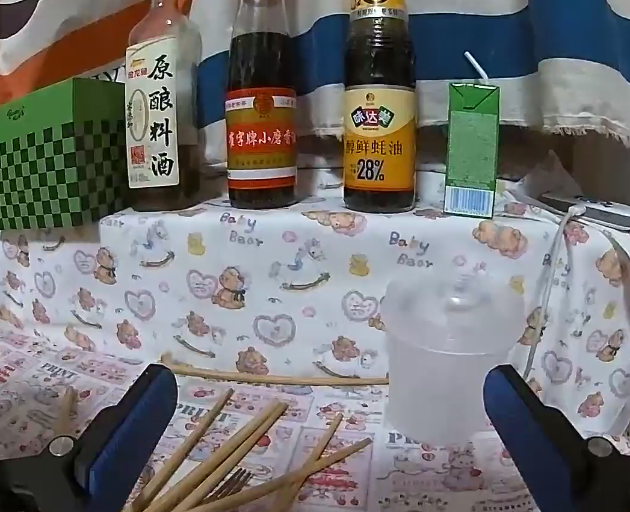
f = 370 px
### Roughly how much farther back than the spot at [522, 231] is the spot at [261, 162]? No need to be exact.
Close to 0.04 m.

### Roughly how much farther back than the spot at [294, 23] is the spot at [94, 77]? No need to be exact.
Close to 0.06 m.

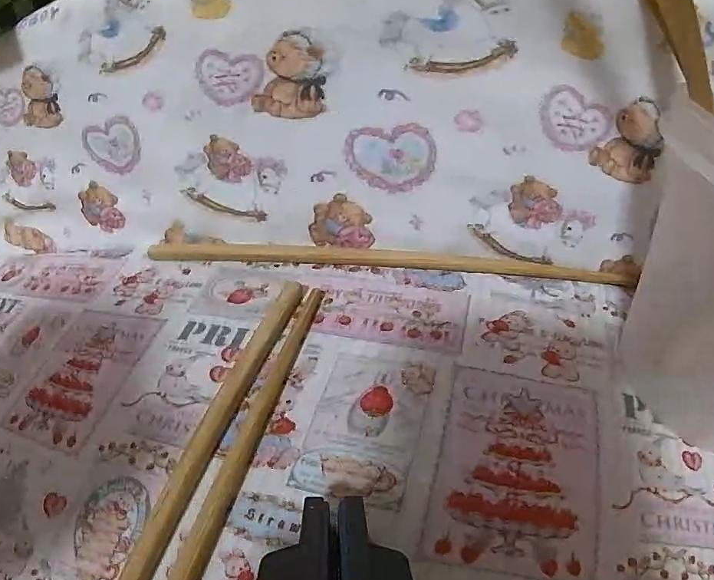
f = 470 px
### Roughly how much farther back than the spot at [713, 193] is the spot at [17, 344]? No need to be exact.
Close to 0.10 m.

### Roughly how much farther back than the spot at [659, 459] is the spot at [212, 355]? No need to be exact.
Close to 0.05 m.

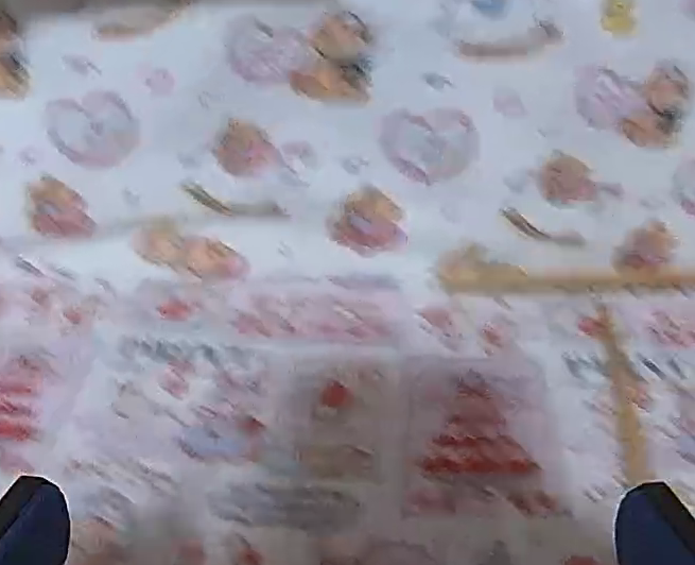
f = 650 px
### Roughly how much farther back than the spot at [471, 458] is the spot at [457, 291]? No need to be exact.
Close to 0.07 m.

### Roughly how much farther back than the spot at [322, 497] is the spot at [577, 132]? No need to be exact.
Close to 0.05 m.

